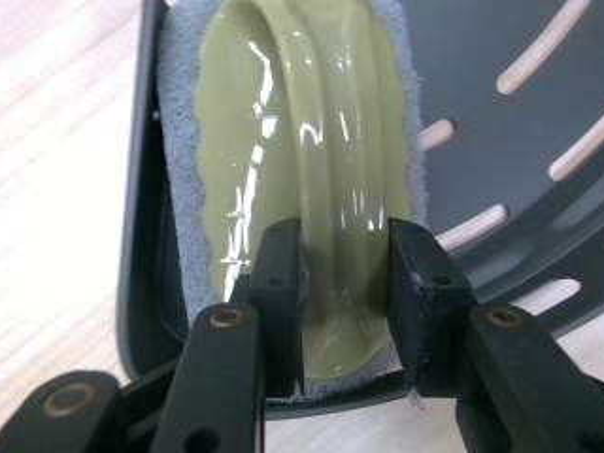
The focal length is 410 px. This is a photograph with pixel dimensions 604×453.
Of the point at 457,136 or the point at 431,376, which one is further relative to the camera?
the point at 457,136

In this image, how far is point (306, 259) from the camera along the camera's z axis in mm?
96

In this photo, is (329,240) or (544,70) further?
(544,70)

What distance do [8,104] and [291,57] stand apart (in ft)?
0.370

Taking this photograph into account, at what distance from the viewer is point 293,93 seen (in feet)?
0.300

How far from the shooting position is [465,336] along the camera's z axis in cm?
7.3

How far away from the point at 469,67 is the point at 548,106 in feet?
0.116

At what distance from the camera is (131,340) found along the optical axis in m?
0.127

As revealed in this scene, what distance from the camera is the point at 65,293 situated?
15.7 cm

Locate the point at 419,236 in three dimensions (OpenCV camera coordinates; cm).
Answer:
(2.7, 0.2, 9.4)

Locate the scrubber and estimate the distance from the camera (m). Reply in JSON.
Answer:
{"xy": [304, 189], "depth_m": 0.094}

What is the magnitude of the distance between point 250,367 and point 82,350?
0.438 feet

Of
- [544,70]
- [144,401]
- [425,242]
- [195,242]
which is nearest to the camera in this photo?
[144,401]

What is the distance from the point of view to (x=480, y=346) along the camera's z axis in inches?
2.57

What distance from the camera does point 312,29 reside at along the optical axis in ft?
0.307

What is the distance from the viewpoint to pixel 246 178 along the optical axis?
0.104 meters

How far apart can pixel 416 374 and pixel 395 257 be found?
26mm

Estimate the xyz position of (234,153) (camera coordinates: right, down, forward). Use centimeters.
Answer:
(-1.7, -1.8, 10.4)
